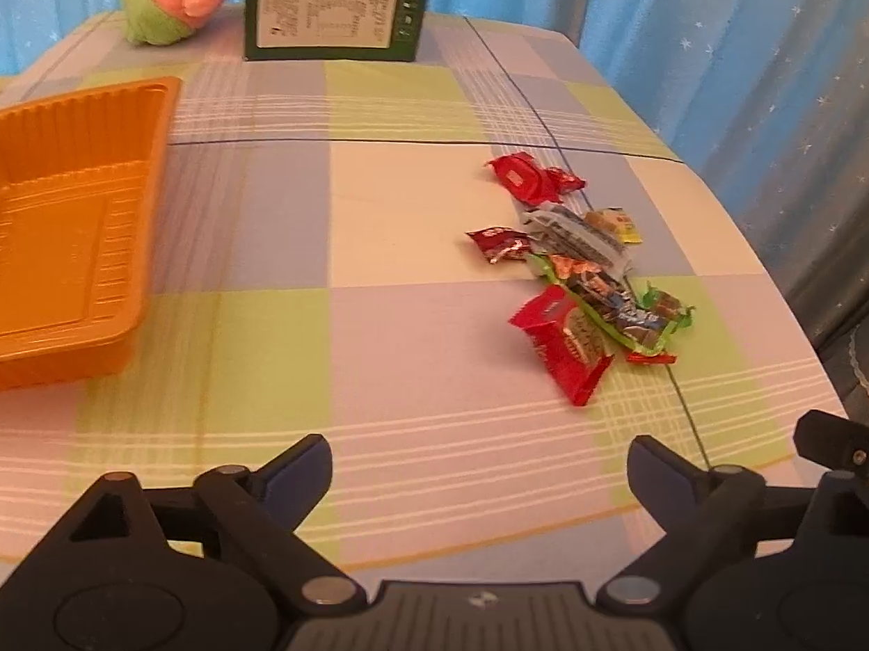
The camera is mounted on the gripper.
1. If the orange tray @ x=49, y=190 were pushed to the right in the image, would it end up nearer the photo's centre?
yes
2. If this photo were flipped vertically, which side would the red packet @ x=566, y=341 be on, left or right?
right
